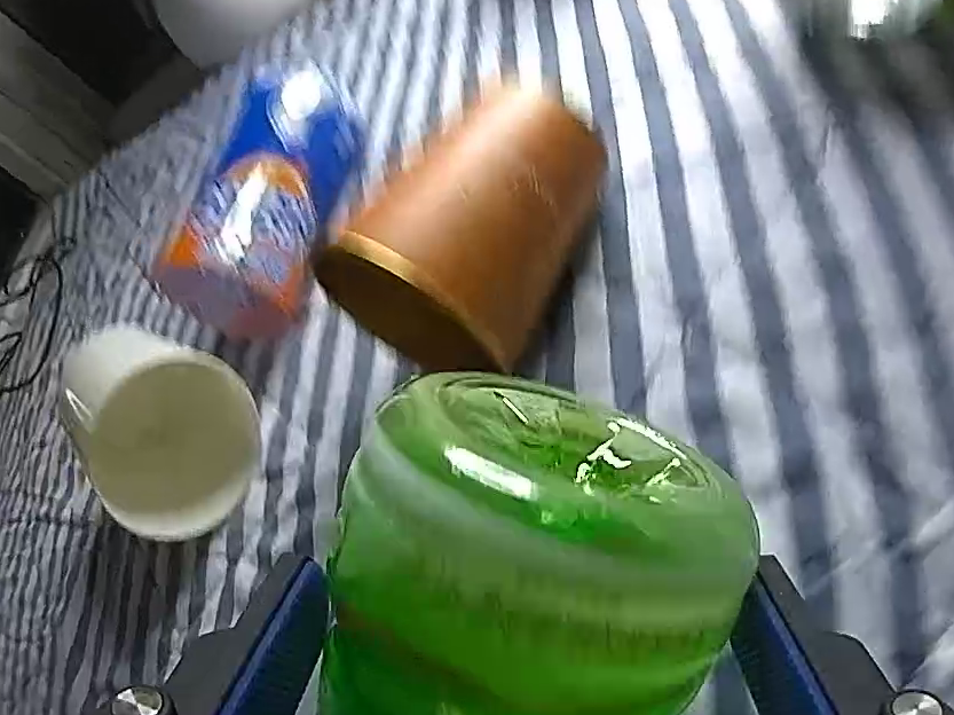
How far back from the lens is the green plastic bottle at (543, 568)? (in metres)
0.084
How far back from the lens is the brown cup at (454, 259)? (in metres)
0.183
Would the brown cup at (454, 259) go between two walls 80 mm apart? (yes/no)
yes
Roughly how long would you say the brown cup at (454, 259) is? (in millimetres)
97
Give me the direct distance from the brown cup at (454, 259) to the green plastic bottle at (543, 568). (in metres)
0.115
